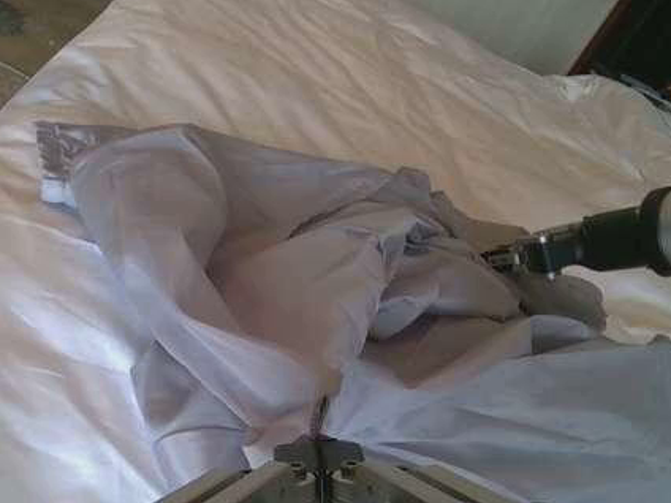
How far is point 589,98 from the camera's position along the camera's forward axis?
181.4 centimetres

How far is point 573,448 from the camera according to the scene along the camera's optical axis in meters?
0.386

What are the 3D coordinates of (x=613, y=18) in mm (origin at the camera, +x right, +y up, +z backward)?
(1519, 1275, -3701)

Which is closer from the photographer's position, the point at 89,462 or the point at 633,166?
the point at 89,462

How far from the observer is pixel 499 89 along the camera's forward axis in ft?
4.588

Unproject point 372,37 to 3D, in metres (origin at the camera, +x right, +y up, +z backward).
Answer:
(0.068, 0.408, -1.245)

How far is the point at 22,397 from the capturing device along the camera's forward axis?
29.9cm

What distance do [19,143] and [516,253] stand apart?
0.419m

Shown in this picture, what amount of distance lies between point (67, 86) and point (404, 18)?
1111 mm

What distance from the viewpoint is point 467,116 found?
1.102 metres

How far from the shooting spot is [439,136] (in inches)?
37.42

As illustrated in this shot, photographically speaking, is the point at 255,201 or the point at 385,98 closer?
the point at 255,201

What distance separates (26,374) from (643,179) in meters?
1.310

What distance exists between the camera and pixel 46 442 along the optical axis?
0.950ft

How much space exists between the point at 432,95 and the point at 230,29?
38.7cm

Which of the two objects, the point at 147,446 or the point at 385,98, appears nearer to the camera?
the point at 147,446

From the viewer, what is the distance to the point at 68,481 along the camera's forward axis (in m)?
0.283
